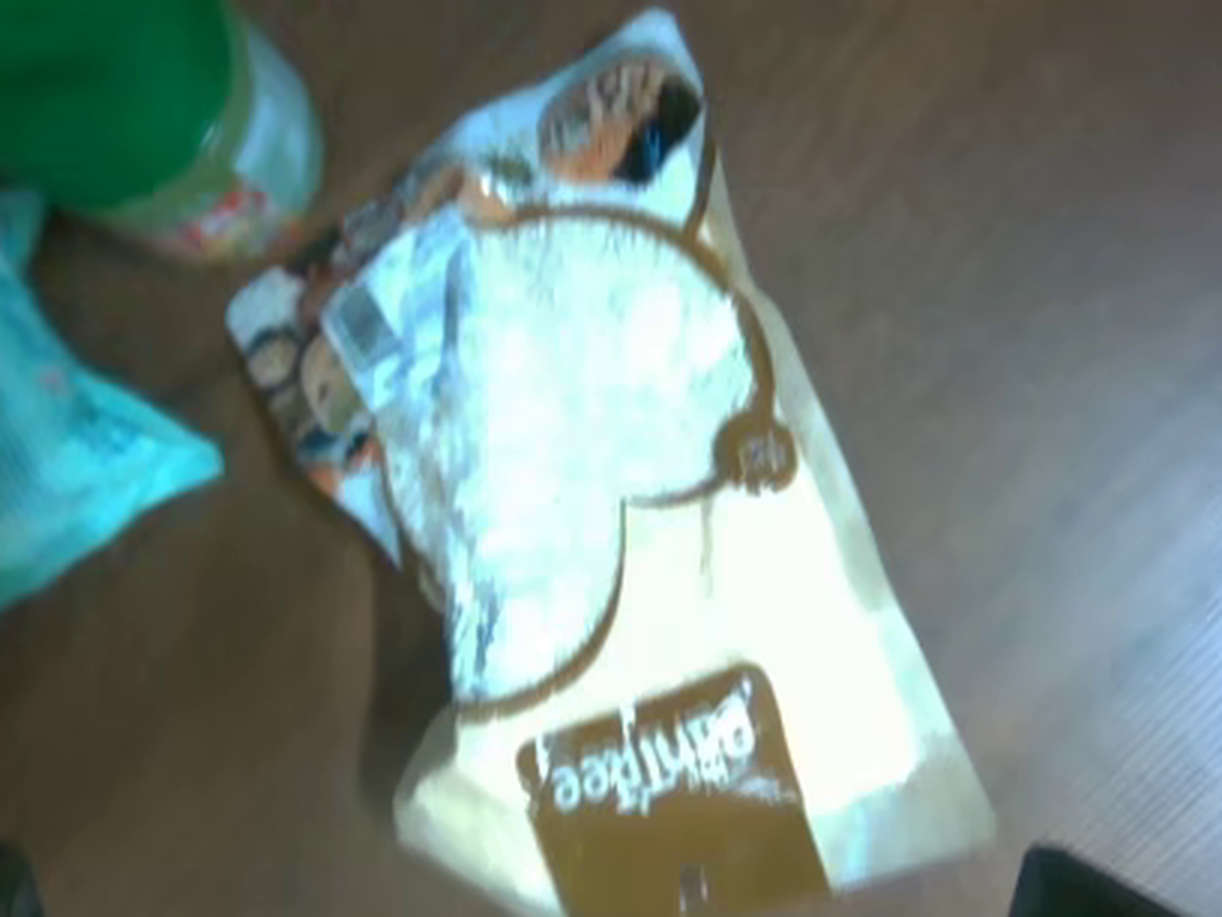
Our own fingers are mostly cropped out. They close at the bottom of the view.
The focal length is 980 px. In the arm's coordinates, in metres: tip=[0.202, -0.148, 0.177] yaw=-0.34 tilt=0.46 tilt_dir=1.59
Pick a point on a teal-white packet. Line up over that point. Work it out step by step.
Teal-white packet: pixel (40, 459)
Going straight down, the gripper lands at: (631, 677)
Offset right in the picture ≈ -0.163 m
Offset up in the picture ≈ 0.055 m
Picture right, in the arm's axes = (cos(yaw), sin(yaw)) = (cos(-0.34), sin(-0.34)) = (0.943, -0.333)
Picture up, in the arm's axes = (-sin(yaw), cos(yaw)) = (0.333, 0.943)
Move = offset right × picture right + offset up × picture up = -0.163 × (0.943, -0.333) + 0.055 × (0.333, 0.943) = (-0.135, 0.106) m
New position = tip + move = (0.202, -0.148) + (-0.135, 0.106) = (0.067, -0.042) m
Distance to move = √((-0.135)² + 0.106²) = 0.172 m
Lined up already (within 0.02 m)? 0.172 ≥ 0.02, so no
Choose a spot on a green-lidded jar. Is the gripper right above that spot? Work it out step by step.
Green-lidded jar: pixel (127, 103)
Going straight down, the gripper lands at: (631, 677)
Offset right in the picture ≈ -0.110 m
Offset up in the picture ≈ 0.131 m
Picture right, in the arm's axes = (cos(yaw), sin(yaw)) = (cos(-0.34), sin(-0.34)) = (0.943, -0.333)
Picture up, in the arm's axes = (-sin(yaw), cos(yaw)) = (0.333, 0.943)
Move = offset right × picture right + offset up × picture up = -0.110 × (0.943, -0.333) + 0.131 × (0.333, 0.943) = (-0.060, 0.160) m
New position = tip + move = (0.202, -0.148) + (-0.060, 0.160) = (0.142, 0.012) m
Distance to move = √((-0.060)² + 0.160²) = 0.171 m
Lined up (within 0.02 m)? 0.171 ≥ 0.02, so no
